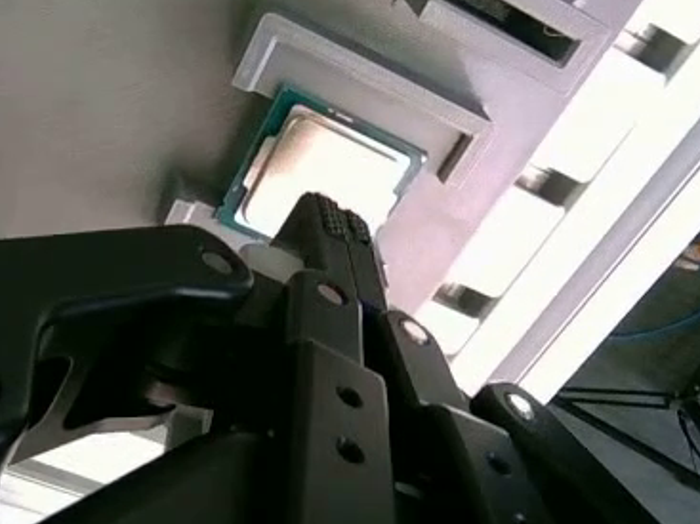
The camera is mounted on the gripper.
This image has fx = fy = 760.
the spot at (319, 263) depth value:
14.1 centimeters
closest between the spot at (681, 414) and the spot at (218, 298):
the spot at (218, 298)
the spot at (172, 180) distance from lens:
18.5 centimeters
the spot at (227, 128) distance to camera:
17.9 centimeters
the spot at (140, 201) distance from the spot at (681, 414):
122.2 centimeters
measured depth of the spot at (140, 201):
18.7 centimeters
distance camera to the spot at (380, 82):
16.5 centimeters
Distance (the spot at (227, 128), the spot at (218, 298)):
8.2 centimeters
